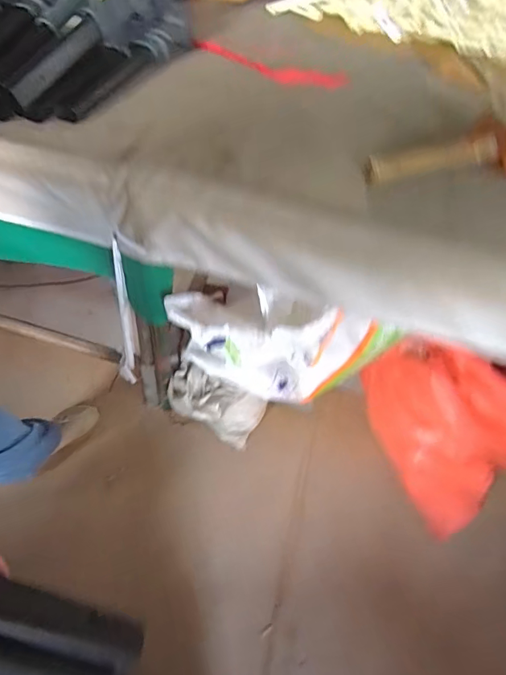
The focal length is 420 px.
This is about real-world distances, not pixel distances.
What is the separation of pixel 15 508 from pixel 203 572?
0.487m

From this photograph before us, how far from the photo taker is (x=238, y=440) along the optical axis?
1.156m

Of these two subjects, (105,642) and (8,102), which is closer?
(105,642)

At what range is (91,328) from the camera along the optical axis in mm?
1390

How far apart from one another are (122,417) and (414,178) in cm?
92.1

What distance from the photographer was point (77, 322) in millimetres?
1371

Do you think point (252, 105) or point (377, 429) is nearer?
point (252, 105)

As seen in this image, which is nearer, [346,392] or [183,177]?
[183,177]

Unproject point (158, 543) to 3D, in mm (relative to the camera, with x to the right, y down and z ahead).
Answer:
(-238, 511, 999)

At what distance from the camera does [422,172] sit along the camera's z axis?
2.181 feet

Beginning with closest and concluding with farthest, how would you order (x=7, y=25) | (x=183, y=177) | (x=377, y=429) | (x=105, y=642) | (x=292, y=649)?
(x=105, y=642), (x=183, y=177), (x=7, y=25), (x=292, y=649), (x=377, y=429)

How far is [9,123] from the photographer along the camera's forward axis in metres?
0.660

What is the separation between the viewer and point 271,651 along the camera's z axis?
0.889 meters

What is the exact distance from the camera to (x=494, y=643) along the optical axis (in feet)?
3.305

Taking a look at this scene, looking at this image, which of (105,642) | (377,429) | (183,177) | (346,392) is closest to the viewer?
(105,642)

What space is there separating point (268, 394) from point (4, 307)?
34.40 inches

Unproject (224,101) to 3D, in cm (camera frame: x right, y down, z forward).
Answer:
(-5.3, -40.6, 74.0)

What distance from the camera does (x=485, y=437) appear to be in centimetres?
98.4

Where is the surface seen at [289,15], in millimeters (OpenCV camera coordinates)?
(77, -725, 992)

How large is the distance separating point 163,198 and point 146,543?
0.820 meters

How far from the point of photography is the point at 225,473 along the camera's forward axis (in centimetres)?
110.3

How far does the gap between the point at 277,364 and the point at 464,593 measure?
0.757m

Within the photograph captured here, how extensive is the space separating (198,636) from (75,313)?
3.288 feet
